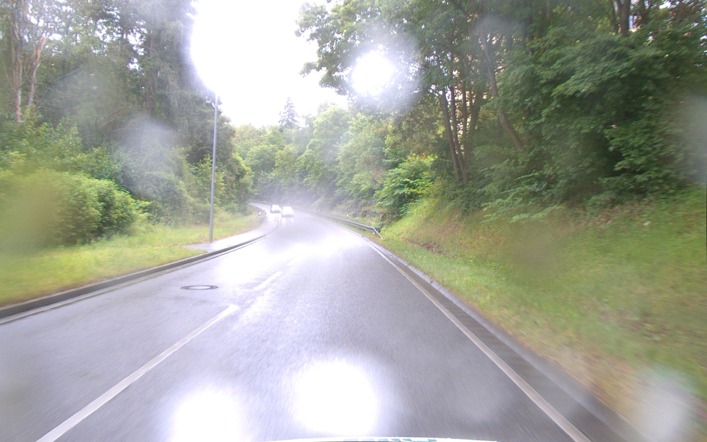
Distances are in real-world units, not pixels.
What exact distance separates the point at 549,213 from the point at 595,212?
205cm

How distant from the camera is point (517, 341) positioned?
7.41 meters

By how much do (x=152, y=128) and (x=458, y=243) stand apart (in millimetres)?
28433

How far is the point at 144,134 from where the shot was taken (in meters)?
52.4

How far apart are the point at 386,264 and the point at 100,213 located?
1130 cm

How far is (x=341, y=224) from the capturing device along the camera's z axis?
216ft

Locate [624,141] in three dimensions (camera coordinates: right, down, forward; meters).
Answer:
(6.62, -1.80, 14.84)

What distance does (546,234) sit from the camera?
17724 mm

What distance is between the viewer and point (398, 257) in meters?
22.3

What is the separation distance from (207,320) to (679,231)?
10076 millimetres

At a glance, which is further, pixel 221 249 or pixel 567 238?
pixel 221 249

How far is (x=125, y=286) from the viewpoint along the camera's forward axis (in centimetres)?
1324

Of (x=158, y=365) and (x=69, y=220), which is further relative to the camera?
(x=69, y=220)

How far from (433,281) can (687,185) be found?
6511 mm

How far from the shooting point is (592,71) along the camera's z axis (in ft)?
48.9

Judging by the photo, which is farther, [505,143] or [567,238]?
[505,143]

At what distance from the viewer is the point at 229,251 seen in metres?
24.6

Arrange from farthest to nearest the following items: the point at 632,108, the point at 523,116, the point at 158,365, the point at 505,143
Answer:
the point at 505,143
the point at 523,116
the point at 632,108
the point at 158,365

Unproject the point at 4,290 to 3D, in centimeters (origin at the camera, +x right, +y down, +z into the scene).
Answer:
(-561, 110, 940)

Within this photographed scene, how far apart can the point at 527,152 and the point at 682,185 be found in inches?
258

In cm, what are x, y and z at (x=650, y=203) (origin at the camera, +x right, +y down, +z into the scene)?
(750, -35, 1533)

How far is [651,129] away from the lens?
14806mm

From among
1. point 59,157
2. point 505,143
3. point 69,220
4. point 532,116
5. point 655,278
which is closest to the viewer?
point 655,278
